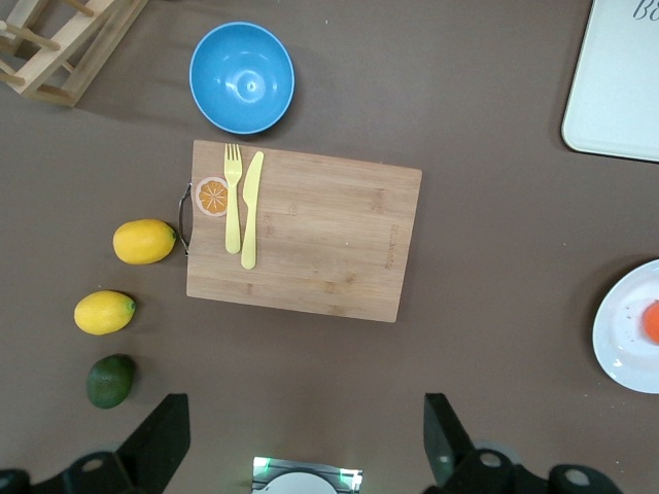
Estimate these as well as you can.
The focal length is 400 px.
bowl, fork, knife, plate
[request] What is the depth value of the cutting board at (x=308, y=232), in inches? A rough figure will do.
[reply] Close to 23 inches.
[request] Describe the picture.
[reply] A robot gripper is over a brown table with a wooden board holding yellow cutlery, along with fruit, a bowl and a plate.
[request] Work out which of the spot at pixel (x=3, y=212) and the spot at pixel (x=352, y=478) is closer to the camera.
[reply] The spot at pixel (x=3, y=212), by the look of it.
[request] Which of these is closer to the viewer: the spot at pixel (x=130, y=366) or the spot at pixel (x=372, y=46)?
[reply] The spot at pixel (x=372, y=46) is closer to the camera.
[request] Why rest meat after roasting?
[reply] Resting lets the juices settle back through the meat, so less runs out when it is cut.
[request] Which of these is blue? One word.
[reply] Bowl
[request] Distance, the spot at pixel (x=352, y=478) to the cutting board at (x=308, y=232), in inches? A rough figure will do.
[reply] Around 18 inches, point to point.
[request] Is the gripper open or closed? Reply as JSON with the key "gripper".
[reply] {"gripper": "open"}
